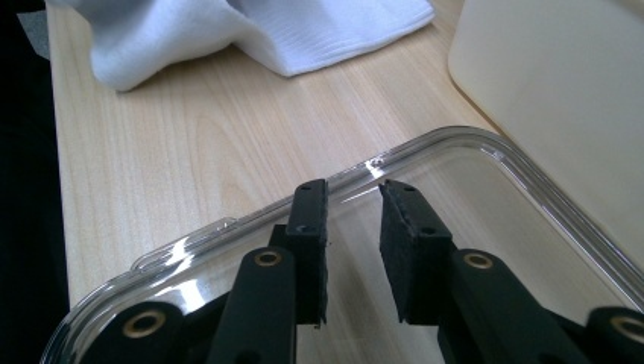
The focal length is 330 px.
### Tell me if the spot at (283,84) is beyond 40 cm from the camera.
No.

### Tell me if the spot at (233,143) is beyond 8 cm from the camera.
Yes.

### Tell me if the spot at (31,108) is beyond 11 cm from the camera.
Yes.

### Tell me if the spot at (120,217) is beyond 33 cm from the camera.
No.

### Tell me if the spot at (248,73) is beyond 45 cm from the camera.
No.

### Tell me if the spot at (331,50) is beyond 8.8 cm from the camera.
Yes.

